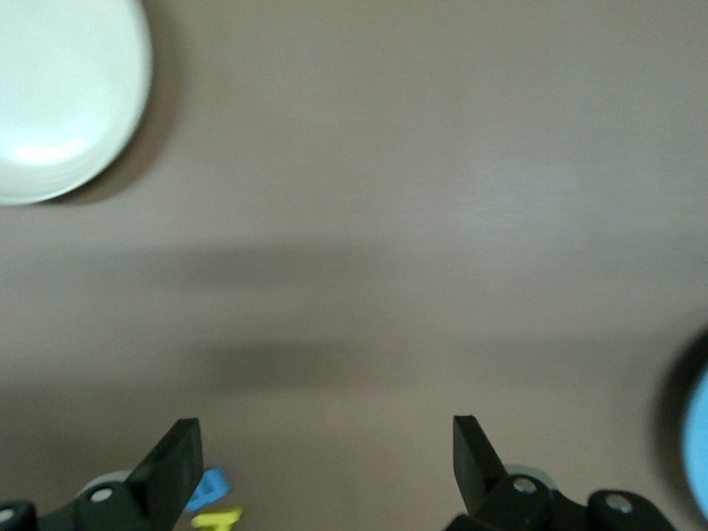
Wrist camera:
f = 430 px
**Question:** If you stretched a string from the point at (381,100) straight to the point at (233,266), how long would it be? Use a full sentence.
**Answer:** As the crow flies, the point at (381,100) to the point at (233,266) is 0.164 m.

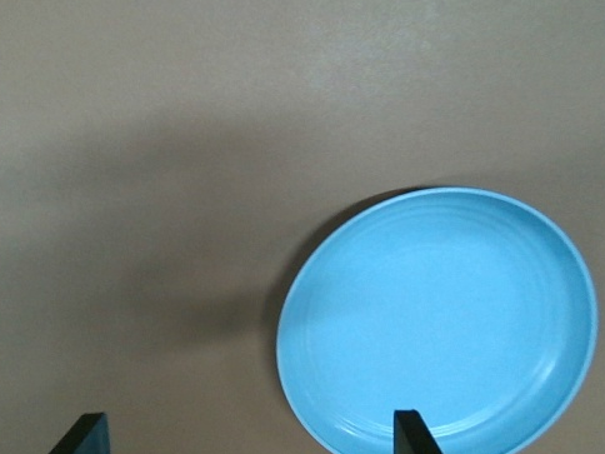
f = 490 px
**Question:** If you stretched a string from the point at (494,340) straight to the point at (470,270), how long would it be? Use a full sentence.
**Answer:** As the crow flies, the point at (494,340) to the point at (470,270) is 0.053 m.

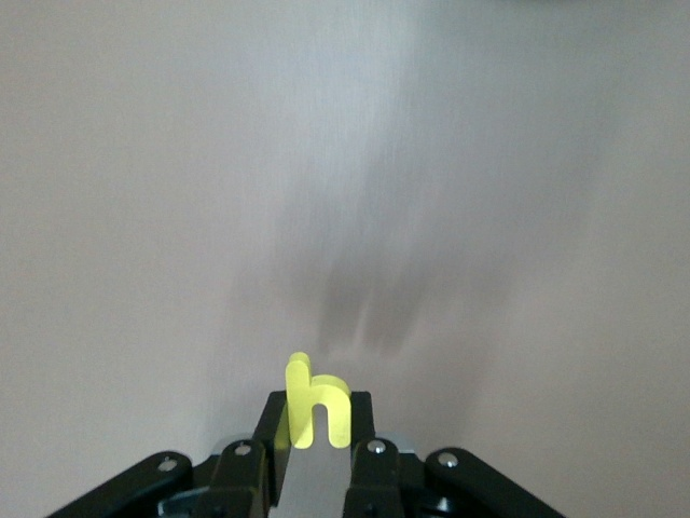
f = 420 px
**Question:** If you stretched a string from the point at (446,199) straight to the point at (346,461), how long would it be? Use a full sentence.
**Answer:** As the crow flies, the point at (446,199) to the point at (346,461) is 0.134 m.

